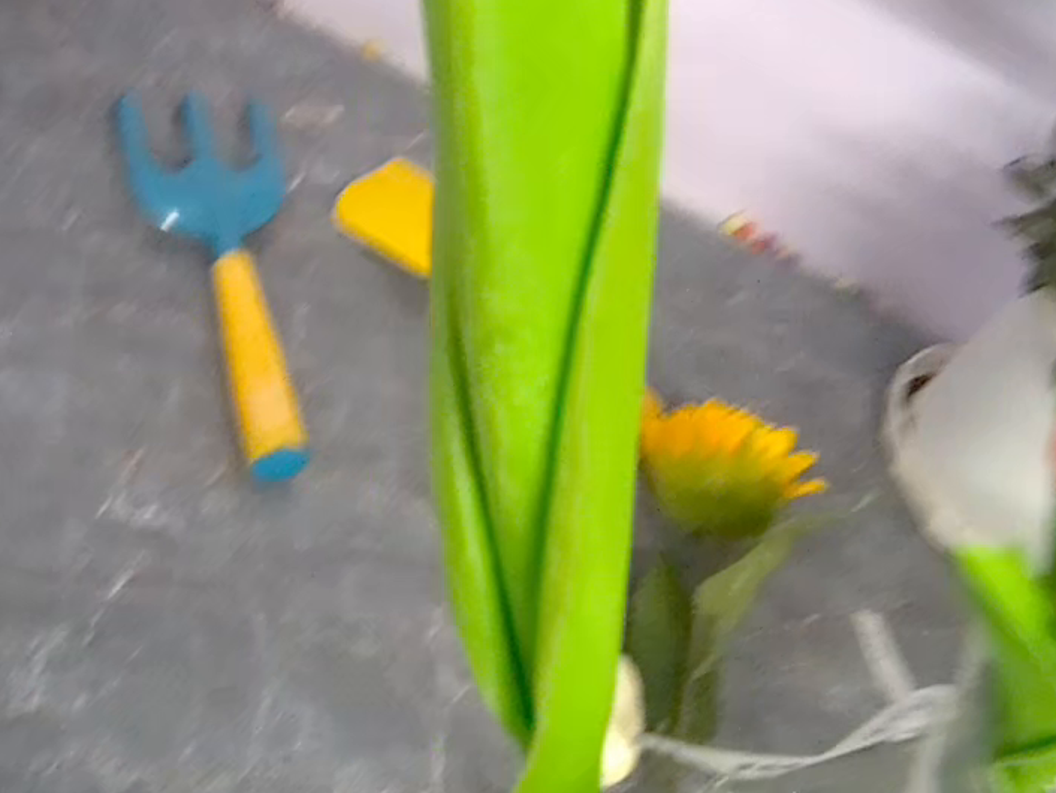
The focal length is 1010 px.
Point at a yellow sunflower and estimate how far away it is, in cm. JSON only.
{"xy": [729, 467], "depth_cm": 46.2}
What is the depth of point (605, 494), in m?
0.079
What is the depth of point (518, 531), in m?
0.079
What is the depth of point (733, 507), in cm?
46.9
